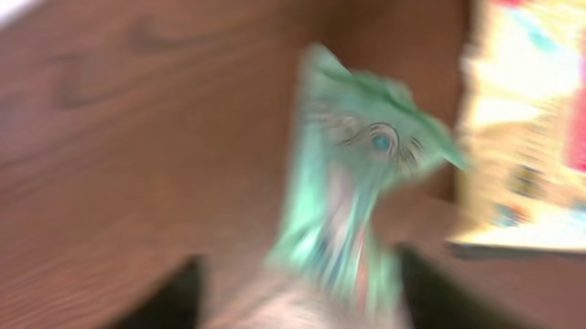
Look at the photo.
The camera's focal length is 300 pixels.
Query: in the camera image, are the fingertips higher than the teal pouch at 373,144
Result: No.
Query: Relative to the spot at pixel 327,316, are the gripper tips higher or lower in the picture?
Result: Higher.
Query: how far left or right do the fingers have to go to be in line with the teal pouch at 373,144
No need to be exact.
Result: Right: 6 centimeters.
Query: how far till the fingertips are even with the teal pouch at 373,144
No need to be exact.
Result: About 14 centimeters.
